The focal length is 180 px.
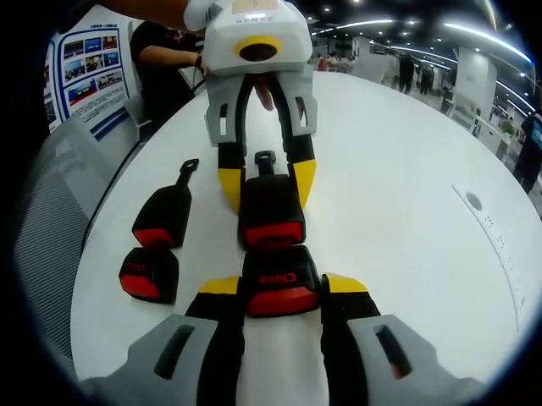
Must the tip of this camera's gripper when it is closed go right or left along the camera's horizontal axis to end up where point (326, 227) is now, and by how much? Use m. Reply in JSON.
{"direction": "right", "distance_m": 0.044}

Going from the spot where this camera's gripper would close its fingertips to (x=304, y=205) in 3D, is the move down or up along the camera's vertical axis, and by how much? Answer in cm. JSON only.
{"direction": "up", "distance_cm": 5.6}

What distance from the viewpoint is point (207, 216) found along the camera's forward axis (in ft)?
0.59

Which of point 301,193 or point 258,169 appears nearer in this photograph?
point 301,193

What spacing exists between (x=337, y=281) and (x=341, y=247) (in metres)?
0.06

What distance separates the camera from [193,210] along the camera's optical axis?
0.19 metres

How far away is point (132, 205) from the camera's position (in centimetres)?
20.1

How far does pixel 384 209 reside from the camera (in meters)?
0.17

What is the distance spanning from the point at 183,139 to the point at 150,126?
1.43m

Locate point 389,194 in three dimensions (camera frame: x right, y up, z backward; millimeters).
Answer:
(142, 8, -190)

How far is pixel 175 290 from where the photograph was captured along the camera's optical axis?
11.7cm

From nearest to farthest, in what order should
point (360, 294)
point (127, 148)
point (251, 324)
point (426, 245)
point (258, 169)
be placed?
point (360, 294) < point (251, 324) < point (426, 245) < point (258, 169) < point (127, 148)

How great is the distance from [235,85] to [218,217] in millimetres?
129

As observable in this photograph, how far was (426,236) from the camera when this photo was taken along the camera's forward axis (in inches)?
5.57

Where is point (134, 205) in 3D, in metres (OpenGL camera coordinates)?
(-0.206, -0.008, -0.201)

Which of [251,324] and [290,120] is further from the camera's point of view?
[290,120]

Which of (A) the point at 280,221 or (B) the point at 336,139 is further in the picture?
(B) the point at 336,139

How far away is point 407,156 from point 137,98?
2.10 meters

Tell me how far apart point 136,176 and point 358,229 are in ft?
1.18

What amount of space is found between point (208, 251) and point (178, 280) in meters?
0.04

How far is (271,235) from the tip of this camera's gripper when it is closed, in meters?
0.04

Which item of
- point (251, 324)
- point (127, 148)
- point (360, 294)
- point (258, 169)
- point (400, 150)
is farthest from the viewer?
point (127, 148)

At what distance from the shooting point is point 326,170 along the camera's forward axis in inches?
8.89

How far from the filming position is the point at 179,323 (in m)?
0.05

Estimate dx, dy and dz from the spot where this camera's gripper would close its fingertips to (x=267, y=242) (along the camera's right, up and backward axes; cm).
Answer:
(-1.0, 3.0, -1.0)

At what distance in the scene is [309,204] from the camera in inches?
7.31

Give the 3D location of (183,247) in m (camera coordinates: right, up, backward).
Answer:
(-0.090, -0.046, -0.154)
